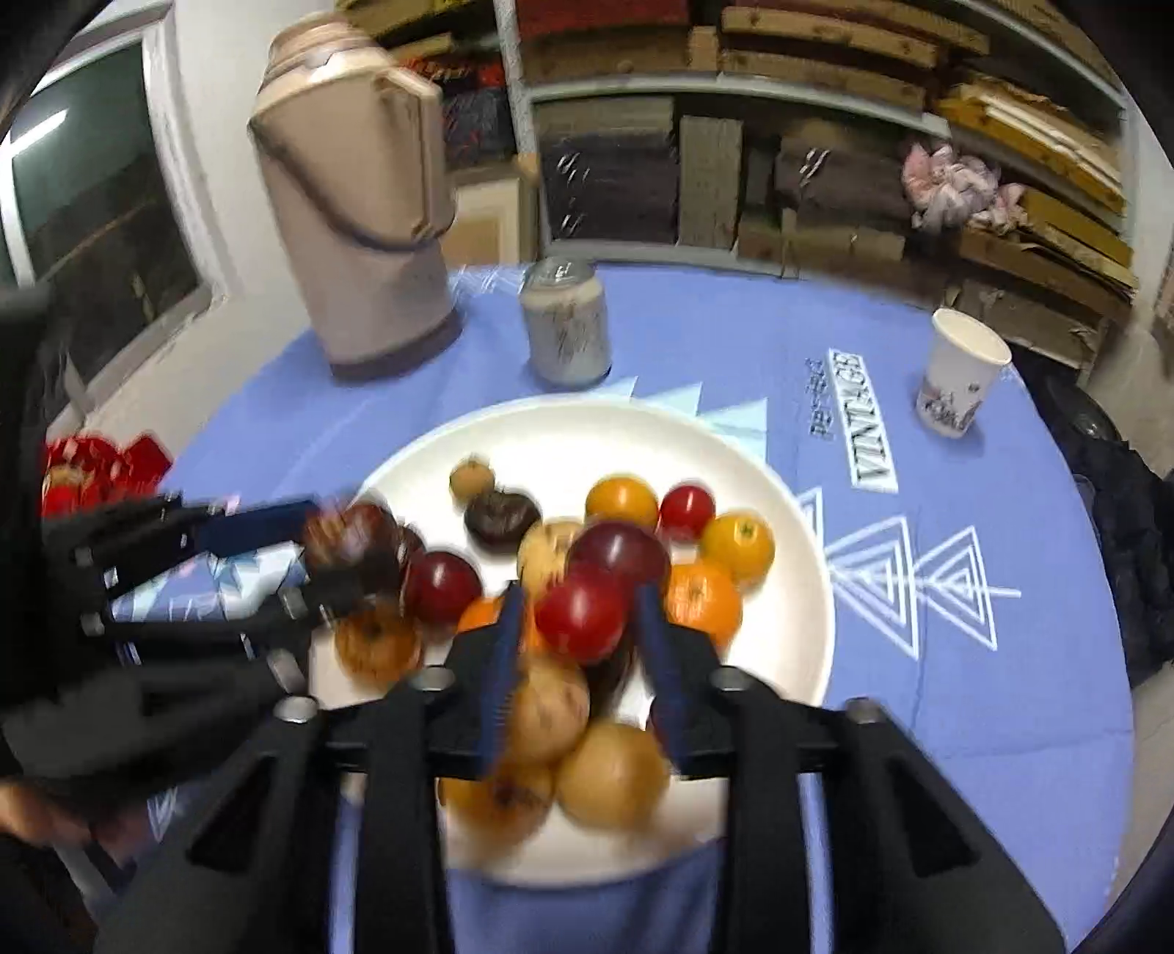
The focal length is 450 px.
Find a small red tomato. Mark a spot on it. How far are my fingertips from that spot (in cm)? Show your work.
Where the fingertips would meet: at (583, 607), depth ≈ 12.9 cm
Small red tomato: at (580, 617), depth ≈ 12.6 cm
Forward = object depth - fingertip depth = 12.6 - 12.9 = -0.3 cm
Right of the fingertips ≈ -0.1 cm
Down from the fingertips ≈ 0.2 cm
Straight-line distance = sqrt(forward^2 + right^2 + down^2) = sqrt((-0.3)^2 + (-0.1)^2 + 0.2^2) = 0.4 cm
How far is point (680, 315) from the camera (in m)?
0.417
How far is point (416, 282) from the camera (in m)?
0.369
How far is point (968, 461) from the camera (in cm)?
25.1
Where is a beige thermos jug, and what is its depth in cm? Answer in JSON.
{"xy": [365, 220], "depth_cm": 29.4}
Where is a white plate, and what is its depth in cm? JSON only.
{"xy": [552, 448], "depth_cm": 27.9}
